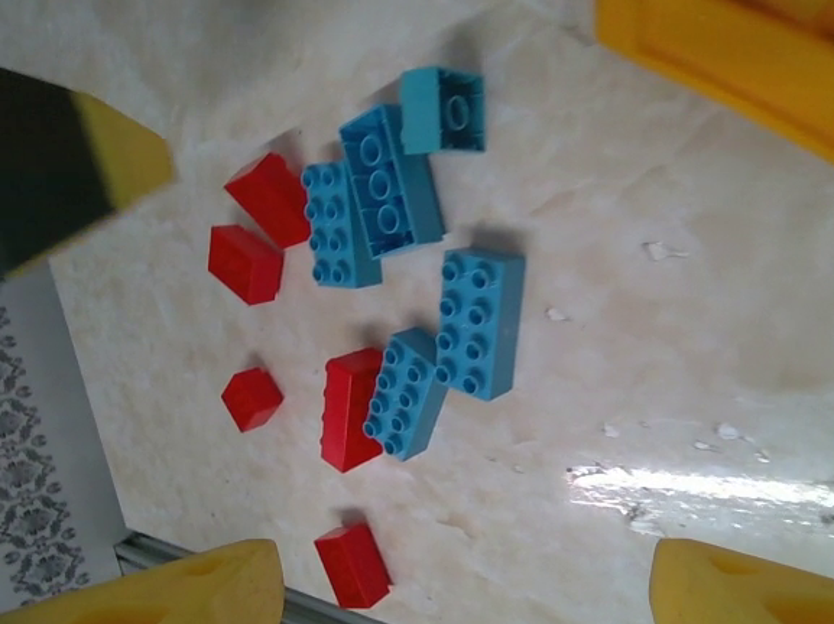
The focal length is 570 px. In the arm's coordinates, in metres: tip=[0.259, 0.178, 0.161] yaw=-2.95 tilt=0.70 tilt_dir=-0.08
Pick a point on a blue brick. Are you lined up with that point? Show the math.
Blue brick: pixel (393, 181)
Spot straight below the gripper: (725, 361)
Offset right in the image ≈ -0.143 m
Offset up in the image ≈ 0.064 m
Image right, in the arm's axes = (cos(yaw), sin(yaw)) = (cos(-2.95), sin(-2.95)) = (-0.982, -0.190)
Image up, in the arm's axes = (-sin(yaw), cos(yaw)) = (0.190, -0.982)
Move = offset right × image right + offset up × image up = -0.143 × (-0.982, -0.190) + 0.064 × (0.190, -0.982) = (0.153, -0.036) m
Target = tip + move = (0.259, 0.178) + (0.153, -0.036) = (0.412, 0.142) m
Distance to move = √(0.153² + (-0.036)²) = 0.157 m
Lined up (within 0.02 m)? 0.157 ≥ 0.02, so no
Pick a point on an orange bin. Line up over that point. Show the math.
Orange bin: pixel (824, 71)
Spot straight below the gripper: (725, 361)
Offset right in the image ≈ 0.024 m
Offset up in the image ≈ 0.088 m
Image right, in the arm's axes = (cos(yaw), sin(yaw)) = (cos(-2.95), sin(-2.95)) = (-0.982, -0.190)
Image up, in the arm's axes = (-sin(yaw), cos(yaw)) = (0.190, -0.982)
Move = offset right × image right + offset up × image up = 0.024 × (-0.982, -0.190) + 0.088 × (0.190, -0.982) = (-0.007, -0.091) m
Target = tip + move = (0.259, 0.178) + (-0.007, -0.091) = (0.252, 0.087) m
Distance to move = √((-0.007)² + (-0.091)²) = 0.091 m
Lined up before the move (within 0.02 m)? 0.091 ≥ 0.02, so no
